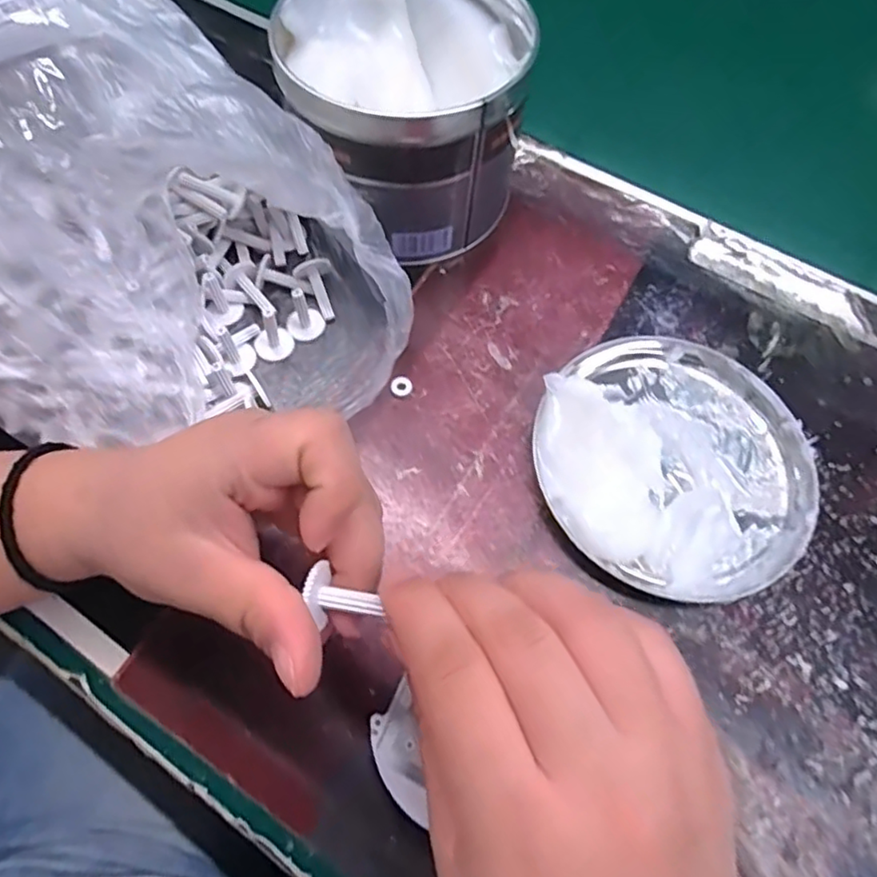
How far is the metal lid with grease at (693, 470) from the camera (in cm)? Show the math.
Opposite edges: (534, 470), (817, 470)
Physical size: about 13.2 cm
Size in pixels = 817 - 534 = 283 px
Focal length: about 620 px
Distance = focal length * physical size / size in pixels = 620 * 13.2 / 283 = 28.9 cm
